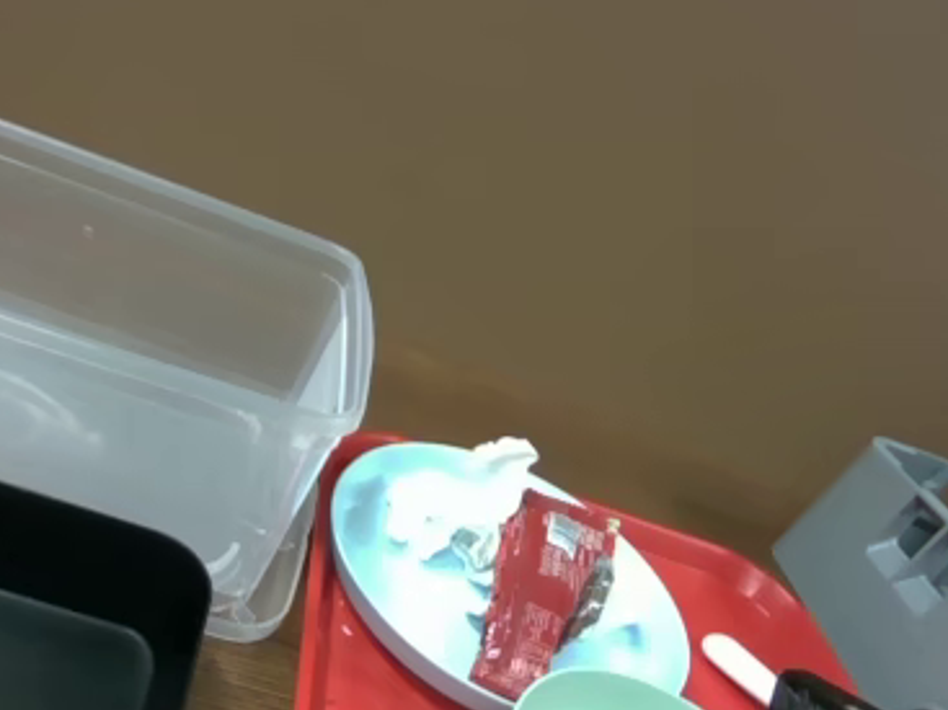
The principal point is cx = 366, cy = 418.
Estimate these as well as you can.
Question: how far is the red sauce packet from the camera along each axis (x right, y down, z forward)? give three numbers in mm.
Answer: [93, 55, 401]

